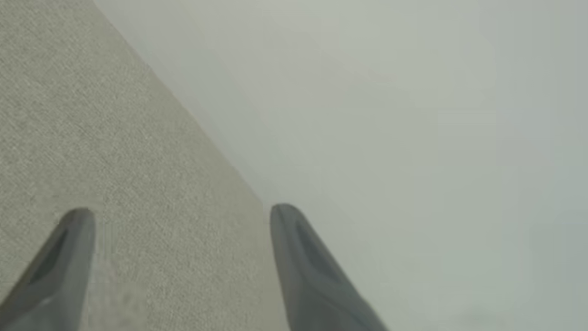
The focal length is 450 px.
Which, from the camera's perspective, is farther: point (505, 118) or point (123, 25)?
point (505, 118)

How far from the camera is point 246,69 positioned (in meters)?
0.621

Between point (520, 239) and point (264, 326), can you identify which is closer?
point (264, 326)

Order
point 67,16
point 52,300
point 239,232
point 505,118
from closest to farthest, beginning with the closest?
point 52,300 < point 67,16 < point 239,232 < point 505,118

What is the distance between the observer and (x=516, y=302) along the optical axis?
2.835 ft

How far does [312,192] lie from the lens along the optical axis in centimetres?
73.0

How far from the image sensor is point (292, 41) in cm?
60.4

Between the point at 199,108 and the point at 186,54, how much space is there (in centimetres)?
8.2

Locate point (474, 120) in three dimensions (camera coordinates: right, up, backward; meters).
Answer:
(0.244, 0.061, -0.674)

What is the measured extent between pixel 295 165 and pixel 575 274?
0.518 metres

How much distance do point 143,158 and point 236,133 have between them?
367 mm

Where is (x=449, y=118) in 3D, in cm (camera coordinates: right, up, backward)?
(21.0, 6.3, -67.1)

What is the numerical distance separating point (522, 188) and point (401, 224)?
0.178m

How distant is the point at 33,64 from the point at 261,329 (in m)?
0.251

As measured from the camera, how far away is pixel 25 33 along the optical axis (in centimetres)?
25.8

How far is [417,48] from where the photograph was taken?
61.7 cm

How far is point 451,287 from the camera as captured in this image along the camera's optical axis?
843 millimetres

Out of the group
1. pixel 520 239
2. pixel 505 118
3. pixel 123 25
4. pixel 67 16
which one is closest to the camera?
pixel 67 16

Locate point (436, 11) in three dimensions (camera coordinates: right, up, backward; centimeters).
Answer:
(17.0, 18.8, -59.5)

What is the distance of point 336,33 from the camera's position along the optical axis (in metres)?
0.601

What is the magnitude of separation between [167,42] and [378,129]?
0.322m

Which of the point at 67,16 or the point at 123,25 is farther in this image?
the point at 123,25

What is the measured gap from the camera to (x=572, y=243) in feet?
2.600
